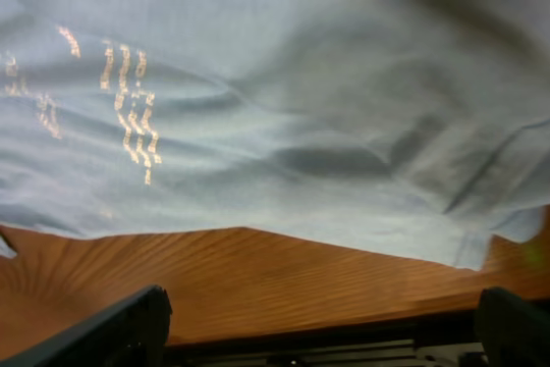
how much the gripper must go left-right, up-down and front-back for touching the cloth seen at (379,126) in centimeters? About 2.7cm right, 2.8cm up and 8.8cm forward.
